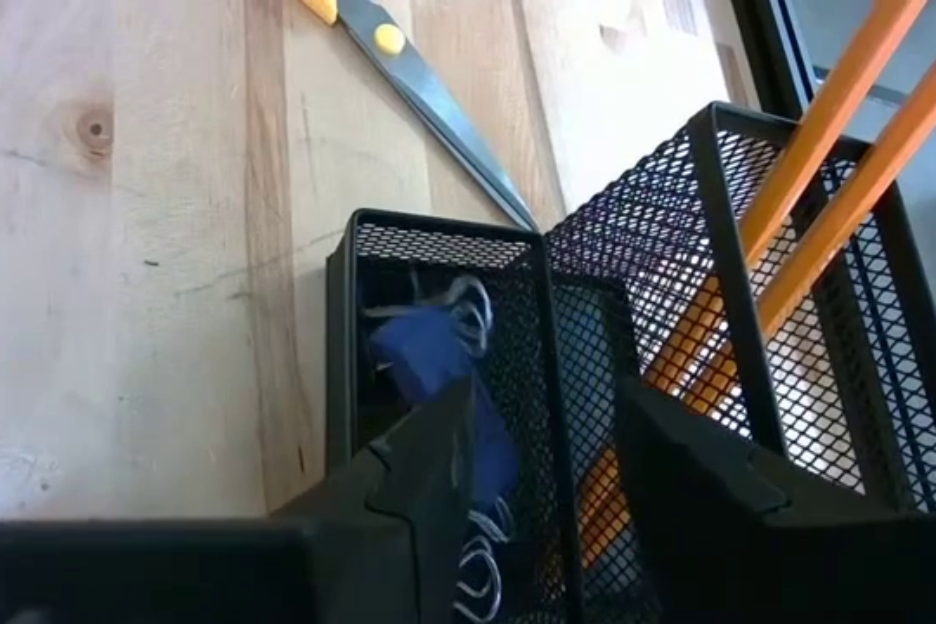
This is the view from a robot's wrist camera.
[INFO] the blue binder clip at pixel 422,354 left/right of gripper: left
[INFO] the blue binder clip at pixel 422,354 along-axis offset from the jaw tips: 2.7 centimeters
